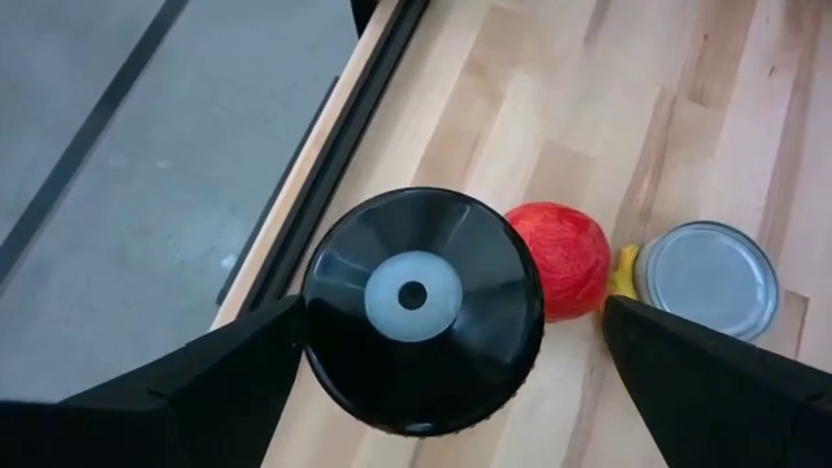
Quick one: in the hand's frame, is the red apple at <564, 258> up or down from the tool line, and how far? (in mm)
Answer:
It's 39 mm down.
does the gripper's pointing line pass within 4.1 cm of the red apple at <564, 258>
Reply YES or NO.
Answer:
NO
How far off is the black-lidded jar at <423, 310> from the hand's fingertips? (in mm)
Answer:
Distance is 11 mm.
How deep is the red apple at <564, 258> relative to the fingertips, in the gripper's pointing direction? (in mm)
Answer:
130 mm from the fingertips.
